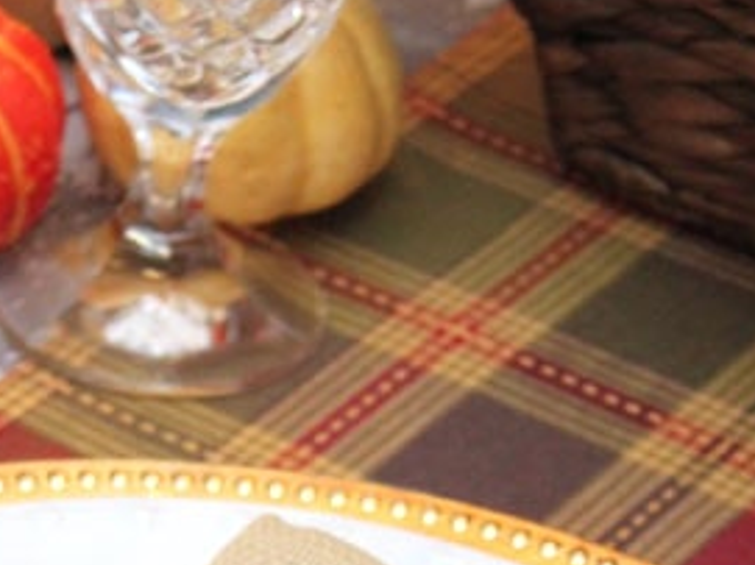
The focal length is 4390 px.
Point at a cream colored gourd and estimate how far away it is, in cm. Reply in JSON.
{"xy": [296, 126], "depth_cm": 106.2}
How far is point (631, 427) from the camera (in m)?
1.03
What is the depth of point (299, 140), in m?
1.06
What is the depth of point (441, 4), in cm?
119.5
